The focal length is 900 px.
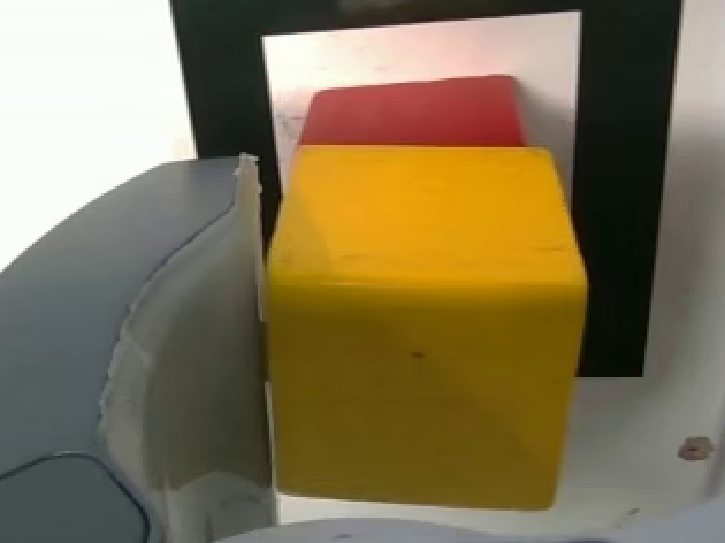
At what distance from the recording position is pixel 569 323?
0.388ft

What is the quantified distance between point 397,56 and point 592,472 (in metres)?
0.120

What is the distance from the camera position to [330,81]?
184mm

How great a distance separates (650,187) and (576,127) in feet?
0.068

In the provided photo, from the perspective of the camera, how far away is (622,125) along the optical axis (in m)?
0.187

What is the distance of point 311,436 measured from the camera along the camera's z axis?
0.422 feet

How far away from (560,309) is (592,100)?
0.262 ft

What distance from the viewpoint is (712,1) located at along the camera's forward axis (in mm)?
173

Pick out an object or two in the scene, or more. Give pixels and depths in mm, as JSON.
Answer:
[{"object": "yellow cube", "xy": [426, 350], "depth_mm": 121}]

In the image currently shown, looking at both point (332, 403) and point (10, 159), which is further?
point (10, 159)

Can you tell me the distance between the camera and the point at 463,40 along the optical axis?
17.9 cm

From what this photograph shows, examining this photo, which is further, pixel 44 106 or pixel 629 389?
pixel 629 389

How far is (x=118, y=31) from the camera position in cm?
18.0

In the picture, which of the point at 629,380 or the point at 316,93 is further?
the point at 629,380

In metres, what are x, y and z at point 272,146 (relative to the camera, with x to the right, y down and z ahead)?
(-0.020, -0.027, 0.193)

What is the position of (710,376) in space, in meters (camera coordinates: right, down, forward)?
(0.079, 0.024, 0.219)

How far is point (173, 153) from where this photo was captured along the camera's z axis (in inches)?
7.66
